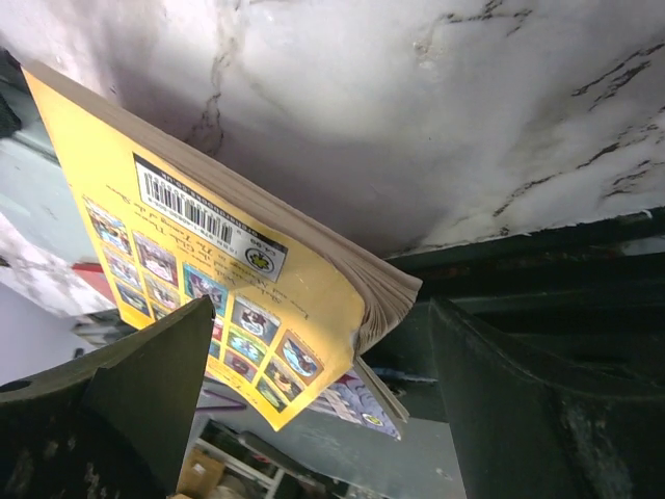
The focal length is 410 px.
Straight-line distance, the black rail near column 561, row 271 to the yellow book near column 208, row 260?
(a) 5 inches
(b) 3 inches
a
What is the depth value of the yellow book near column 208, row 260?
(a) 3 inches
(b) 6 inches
b
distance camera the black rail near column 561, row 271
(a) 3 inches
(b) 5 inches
b
